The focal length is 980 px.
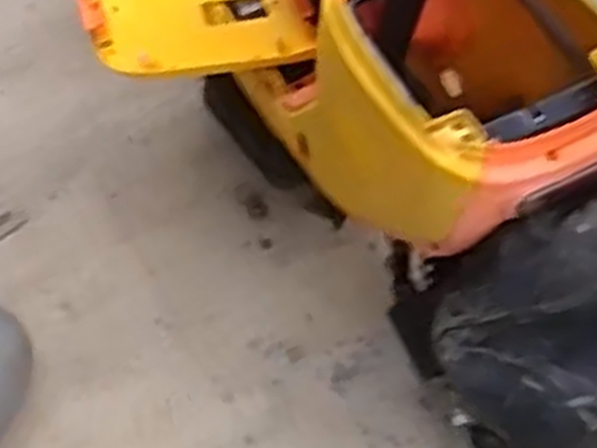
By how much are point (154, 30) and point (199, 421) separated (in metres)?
0.59

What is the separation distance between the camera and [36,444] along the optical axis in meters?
1.39

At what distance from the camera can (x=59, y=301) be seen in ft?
4.99

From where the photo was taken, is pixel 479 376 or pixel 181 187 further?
pixel 181 187

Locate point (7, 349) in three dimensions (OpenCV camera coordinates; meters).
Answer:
(-0.424, 0.182, 1.424)

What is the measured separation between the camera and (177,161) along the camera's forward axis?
5.426 ft

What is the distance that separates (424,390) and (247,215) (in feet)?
1.28

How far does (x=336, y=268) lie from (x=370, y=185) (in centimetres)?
25.1

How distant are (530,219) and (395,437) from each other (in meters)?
0.58

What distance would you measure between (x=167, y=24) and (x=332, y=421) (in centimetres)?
64.3

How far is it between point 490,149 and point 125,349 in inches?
28.77

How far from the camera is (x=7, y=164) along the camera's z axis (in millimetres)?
1630

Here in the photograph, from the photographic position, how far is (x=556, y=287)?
1.00 m

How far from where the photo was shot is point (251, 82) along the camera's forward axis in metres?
1.43

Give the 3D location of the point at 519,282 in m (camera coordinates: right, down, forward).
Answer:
(0.219, 0.056, 1.014)

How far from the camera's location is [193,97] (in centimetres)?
170.2

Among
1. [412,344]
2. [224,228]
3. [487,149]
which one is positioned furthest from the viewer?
[224,228]

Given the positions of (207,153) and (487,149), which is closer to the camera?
(487,149)

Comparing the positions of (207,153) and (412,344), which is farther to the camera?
(207,153)

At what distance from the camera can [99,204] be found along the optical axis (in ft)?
5.26

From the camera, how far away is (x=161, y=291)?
5.071ft

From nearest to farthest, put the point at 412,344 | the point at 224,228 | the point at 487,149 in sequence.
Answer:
1. the point at 487,149
2. the point at 412,344
3. the point at 224,228

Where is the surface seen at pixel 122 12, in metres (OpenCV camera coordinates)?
(-0.270, -0.324, 1.470)
